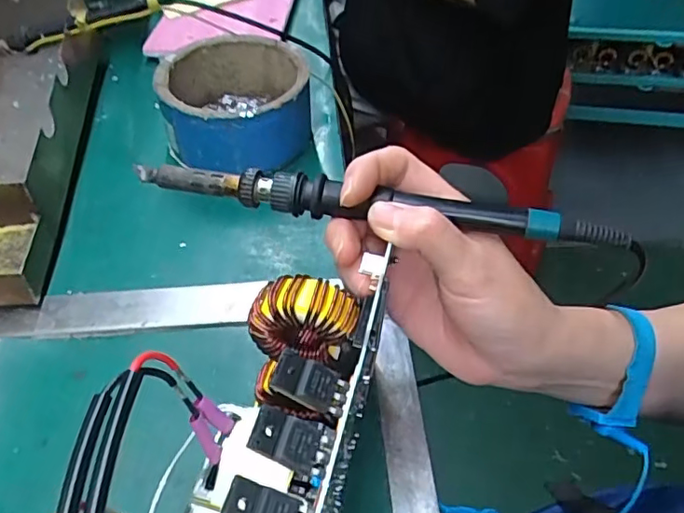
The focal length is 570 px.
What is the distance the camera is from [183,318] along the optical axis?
14.82 inches

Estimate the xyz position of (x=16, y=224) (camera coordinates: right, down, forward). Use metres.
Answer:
(-0.221, -0.022, 0.388)

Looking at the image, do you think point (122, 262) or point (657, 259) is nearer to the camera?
point (122, 262)

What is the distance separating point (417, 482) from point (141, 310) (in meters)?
0.207

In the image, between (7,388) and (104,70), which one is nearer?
(7,388)

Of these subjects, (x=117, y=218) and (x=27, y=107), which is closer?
(x=117, y=218)

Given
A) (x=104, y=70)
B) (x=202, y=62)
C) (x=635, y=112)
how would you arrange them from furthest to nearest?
(x=635, y=112)
(x=104, y=70)
(x=202, y=62)

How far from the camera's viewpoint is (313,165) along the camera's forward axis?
49.5 centimetres

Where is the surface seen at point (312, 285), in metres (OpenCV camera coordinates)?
(-0.012, 0.012, 0.244)

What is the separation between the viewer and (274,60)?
508 millimetres

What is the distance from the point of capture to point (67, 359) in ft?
1.191

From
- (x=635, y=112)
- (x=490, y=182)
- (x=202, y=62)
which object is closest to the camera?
(x=202, y=62)

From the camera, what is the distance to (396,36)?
99.9 centimetres

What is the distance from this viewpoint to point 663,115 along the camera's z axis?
164.6cm

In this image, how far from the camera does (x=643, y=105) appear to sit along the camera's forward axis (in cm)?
163.7

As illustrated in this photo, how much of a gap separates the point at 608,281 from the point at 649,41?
5.205 feet

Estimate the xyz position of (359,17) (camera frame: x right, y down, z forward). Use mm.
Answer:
(30, -411, 985)

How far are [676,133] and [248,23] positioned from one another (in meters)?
1.547

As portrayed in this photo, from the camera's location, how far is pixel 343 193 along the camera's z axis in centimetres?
25.3

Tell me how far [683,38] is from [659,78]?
11.3 cm

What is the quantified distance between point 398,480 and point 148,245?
0.244m

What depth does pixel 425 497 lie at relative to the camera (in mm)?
300
